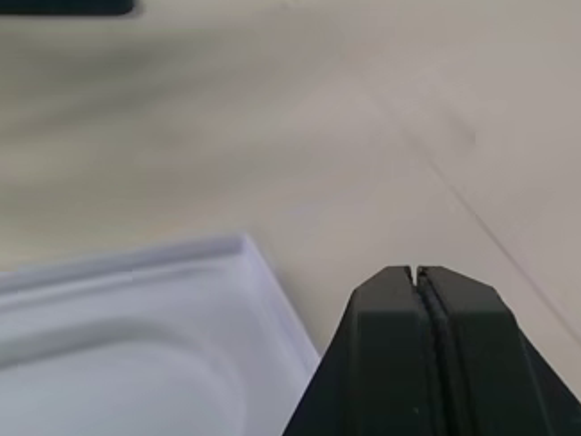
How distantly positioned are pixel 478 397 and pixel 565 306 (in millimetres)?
232

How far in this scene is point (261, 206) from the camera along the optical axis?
278 millimetres

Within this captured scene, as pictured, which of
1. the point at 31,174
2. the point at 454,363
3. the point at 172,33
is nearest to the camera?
the point at 454,363

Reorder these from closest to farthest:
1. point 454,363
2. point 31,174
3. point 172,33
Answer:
point 454,363
point 31,174
point 172,33

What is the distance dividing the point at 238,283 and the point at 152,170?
0.064 metres

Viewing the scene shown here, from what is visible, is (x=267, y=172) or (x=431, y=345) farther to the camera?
(x=267, y=172)

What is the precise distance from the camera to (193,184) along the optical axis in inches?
10.96

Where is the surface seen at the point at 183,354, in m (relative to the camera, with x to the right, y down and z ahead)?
(-0.032, 0.042, 0.218)

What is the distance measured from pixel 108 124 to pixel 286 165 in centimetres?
7.4

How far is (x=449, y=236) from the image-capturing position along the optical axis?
0.953 ft

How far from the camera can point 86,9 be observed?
13.52 inches

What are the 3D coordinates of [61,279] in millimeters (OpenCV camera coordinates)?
(-72, 20, 231)

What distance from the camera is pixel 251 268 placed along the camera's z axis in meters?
0.250

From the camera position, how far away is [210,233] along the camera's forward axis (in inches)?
10.27

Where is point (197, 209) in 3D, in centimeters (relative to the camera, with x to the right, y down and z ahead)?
(-3.4, -0.3, 26.8)

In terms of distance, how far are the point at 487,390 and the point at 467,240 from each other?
0.233 meters

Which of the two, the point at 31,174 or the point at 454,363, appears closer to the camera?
the point at 454,363

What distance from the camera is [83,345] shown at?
21.5 cm

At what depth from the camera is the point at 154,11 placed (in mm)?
367

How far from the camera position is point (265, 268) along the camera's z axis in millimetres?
245

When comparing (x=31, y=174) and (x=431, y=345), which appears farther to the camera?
(x=31, y=174)
